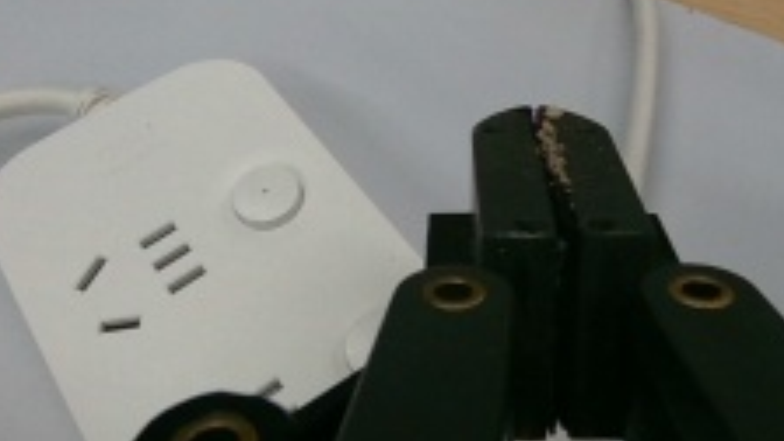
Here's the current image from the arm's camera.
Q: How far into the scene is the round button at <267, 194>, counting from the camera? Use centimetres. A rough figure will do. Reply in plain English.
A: The camera depth at the round button at <267, 194> is 16 cm.
